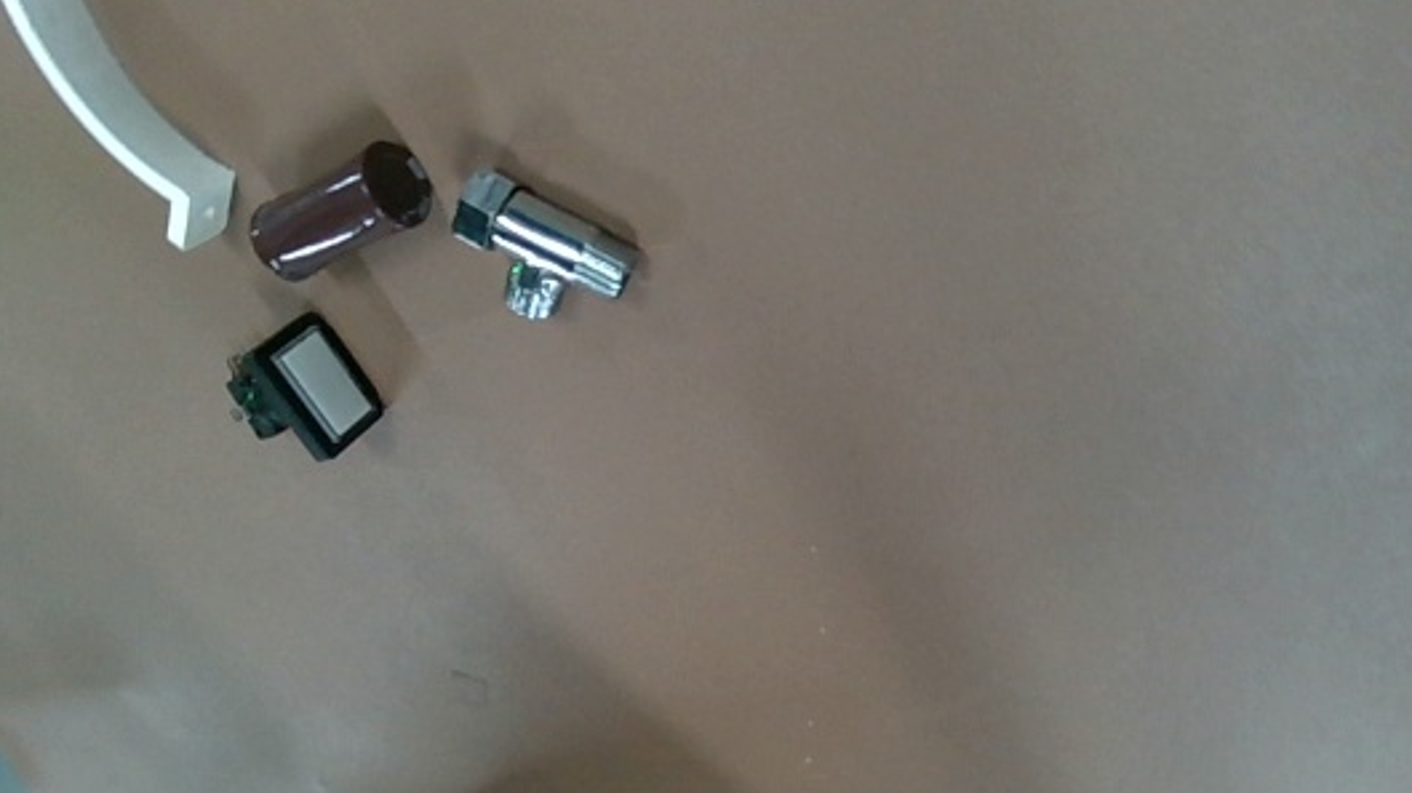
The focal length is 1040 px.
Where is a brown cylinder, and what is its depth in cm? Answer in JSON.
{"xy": [377, 193], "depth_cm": 33.1}
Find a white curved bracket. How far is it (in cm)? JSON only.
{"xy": [92, 100], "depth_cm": 35.1}
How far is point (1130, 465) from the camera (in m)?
0.333
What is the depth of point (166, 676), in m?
0.615
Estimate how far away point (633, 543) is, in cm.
42.6
